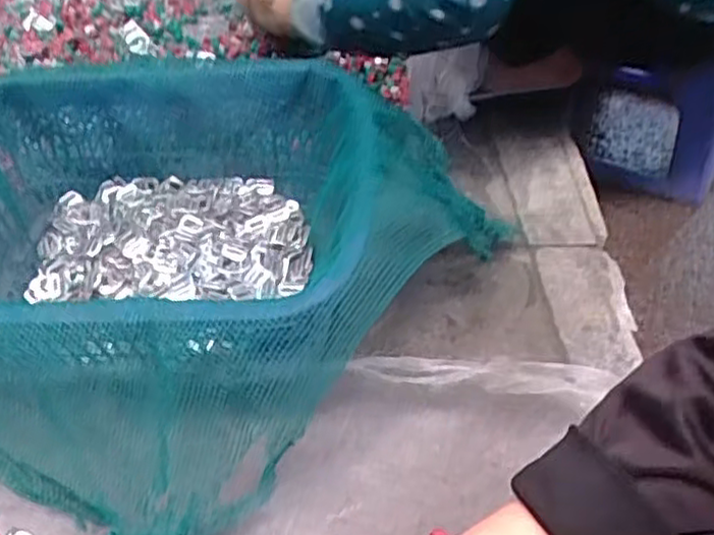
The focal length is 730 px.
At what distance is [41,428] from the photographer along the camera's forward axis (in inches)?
21.27

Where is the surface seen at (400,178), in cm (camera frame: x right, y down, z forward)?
(3.5, -7.3, 59.5)

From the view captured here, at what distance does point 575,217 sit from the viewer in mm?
822

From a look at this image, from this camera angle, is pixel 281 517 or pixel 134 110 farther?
pixel 134 110

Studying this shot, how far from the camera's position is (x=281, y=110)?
2.426ft

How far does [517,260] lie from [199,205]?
340 mm

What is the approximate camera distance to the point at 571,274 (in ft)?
2.479

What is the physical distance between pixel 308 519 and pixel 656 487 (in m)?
0.312

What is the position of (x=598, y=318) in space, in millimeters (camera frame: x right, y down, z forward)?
(231, 50, 713)

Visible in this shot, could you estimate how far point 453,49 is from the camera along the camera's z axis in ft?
2.403

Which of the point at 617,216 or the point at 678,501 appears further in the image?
the point at 617,216

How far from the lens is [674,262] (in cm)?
97.3

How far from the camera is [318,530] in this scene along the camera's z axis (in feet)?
1.848

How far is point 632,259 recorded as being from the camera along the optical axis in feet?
3.177

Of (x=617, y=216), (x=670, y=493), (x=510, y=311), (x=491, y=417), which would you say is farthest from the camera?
(x=617, y=216)

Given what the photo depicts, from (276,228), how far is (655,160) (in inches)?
26.92

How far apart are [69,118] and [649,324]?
2.325 feet

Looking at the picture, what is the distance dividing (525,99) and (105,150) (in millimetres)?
545

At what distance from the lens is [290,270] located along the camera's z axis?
693 mm

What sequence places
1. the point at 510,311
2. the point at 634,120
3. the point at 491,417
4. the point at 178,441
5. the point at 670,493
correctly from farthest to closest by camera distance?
1. the point at 634,120
2. the point at 510,311
3. the point at 491,417
4. the point at 178,441
5. the point at 670,493

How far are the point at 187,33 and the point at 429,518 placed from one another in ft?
2.629

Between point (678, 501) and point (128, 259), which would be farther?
point (128, 259)

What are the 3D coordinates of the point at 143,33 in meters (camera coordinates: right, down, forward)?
(-0.311, -0.341, 1.042)
